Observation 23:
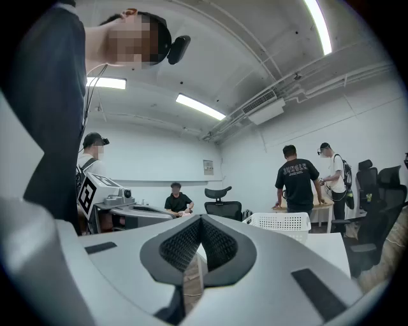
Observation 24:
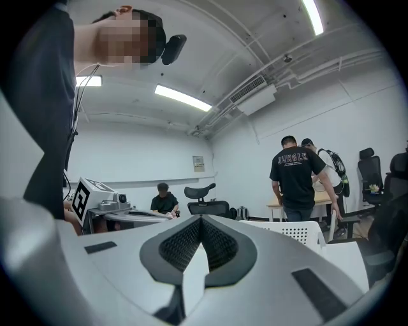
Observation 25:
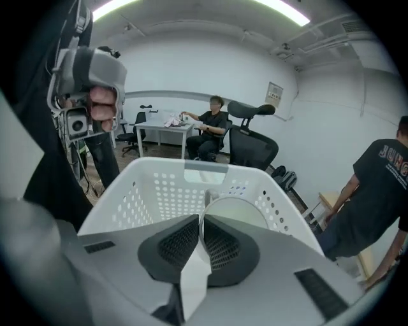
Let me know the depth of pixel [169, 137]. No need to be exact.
Roughly 2.6 meters.
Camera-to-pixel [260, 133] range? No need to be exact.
Depth: 2.5 meters.
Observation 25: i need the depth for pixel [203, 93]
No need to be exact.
Depth: 2.0 meters.
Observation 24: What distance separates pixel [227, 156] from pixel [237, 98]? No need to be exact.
Roughly 1.9 meters.
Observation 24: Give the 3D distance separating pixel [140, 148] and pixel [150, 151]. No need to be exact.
Somewhere around 0.3 meters.
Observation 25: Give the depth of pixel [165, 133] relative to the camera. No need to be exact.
Looks like 2.5 meters.
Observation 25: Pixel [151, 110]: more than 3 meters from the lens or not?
no
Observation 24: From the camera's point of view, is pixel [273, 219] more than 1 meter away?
yes
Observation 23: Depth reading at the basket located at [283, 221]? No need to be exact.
Around 0.5 meters.
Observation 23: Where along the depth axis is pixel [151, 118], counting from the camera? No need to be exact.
It's 2.3 meters away.
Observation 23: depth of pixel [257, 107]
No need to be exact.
That's 2.0 meters.
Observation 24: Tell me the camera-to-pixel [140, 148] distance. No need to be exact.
I'd say 2.4 meters.
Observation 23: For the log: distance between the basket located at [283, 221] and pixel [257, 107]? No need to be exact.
Just about 2.5 meters.
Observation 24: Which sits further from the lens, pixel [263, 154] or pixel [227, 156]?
Pixel [227, 156] is further away.
